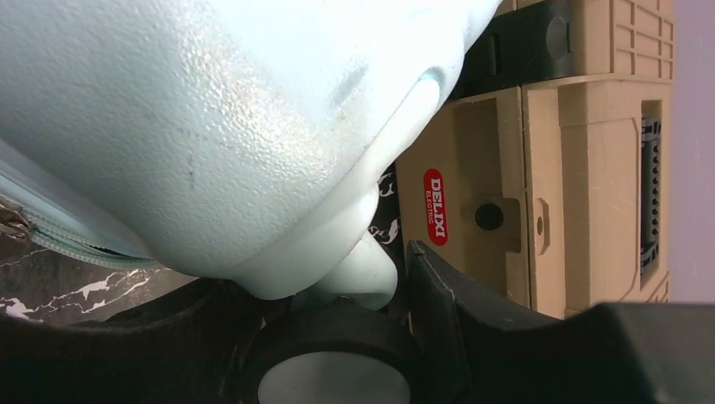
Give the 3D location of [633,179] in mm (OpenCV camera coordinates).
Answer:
(225, -21, 295)

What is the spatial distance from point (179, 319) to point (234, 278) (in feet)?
0.06

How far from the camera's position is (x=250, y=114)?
7.0cm

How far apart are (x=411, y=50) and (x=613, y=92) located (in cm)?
24.5

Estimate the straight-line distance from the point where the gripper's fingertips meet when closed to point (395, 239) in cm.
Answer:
28.4

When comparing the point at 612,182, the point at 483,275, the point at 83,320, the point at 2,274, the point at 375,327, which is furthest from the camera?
the point at 483,275

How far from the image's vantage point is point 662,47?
31.8 cm

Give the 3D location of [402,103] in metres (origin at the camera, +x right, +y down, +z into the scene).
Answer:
(0.011, -0.025, 0.087)

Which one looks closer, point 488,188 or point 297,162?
point 297,162

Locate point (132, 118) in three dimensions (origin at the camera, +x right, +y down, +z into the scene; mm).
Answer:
(-40, -16, 65)

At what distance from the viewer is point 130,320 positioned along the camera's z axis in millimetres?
68

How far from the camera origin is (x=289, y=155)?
75mm

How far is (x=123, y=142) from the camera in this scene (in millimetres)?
66

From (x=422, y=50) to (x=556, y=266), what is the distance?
0.25 metres

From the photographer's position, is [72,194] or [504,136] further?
[504,136]

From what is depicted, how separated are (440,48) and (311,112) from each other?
41 millimetres

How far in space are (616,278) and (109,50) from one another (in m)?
0.34

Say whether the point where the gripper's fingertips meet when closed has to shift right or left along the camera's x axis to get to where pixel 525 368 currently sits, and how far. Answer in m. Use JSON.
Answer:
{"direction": "right", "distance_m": 0.032}

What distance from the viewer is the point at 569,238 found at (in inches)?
10.64

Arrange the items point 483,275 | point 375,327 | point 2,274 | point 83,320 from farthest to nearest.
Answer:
point 483,275
point 83,320
point 2,274
point 375,327

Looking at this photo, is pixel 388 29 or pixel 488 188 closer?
pixel 388 29

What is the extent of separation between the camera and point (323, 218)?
8.5 centimetres

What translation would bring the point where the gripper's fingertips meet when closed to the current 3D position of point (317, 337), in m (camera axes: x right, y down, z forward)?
(-0.003, 0.016, -0.055)

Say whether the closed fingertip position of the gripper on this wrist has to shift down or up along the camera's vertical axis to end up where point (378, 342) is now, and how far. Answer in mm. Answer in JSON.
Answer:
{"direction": "down", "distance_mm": 18}

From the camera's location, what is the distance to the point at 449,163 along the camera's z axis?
34.0cm

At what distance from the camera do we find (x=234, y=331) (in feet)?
0.31
